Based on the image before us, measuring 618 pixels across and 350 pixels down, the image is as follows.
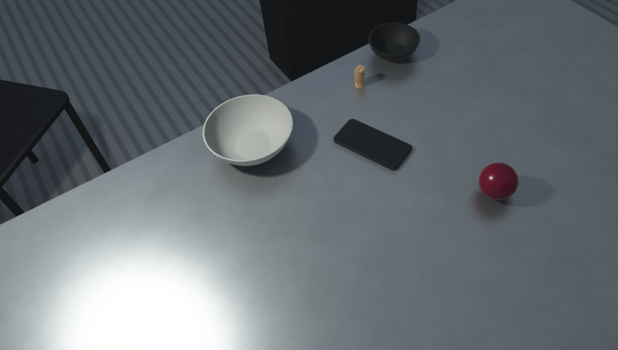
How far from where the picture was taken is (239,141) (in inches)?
43.33

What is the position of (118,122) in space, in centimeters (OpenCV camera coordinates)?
(-85.1, -23.6, 240.1)

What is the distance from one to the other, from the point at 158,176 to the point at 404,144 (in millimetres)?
491

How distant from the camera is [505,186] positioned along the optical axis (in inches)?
36.21

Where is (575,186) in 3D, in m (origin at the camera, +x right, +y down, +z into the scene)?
(0.482, 0.020, 0.972)

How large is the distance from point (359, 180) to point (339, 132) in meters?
0.123

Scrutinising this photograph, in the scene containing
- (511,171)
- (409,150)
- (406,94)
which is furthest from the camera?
(406,94)

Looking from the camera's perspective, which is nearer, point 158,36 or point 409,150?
point 409,150

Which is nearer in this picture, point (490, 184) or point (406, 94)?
point (490, 184)

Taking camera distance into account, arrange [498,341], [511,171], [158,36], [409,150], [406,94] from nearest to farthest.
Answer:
[498,341] → [511,171] → [409,150] → [406,94] → [158,36]

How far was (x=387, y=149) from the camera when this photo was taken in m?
1.051

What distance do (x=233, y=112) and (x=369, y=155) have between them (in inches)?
11.66

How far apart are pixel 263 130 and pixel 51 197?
142.7 cm

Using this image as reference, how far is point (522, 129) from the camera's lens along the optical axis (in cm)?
106.4

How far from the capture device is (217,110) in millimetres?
1091

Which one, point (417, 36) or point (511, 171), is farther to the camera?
point (417, 36)

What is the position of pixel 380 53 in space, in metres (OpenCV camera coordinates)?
(0.156, -0.266, 1.179)

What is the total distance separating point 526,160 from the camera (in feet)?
3.333

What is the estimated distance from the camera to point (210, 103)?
7.960ft

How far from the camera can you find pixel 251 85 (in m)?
2.475

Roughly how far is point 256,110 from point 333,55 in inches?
57.38

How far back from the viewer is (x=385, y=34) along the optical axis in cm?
124.7

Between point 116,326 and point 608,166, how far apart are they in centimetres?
91.4
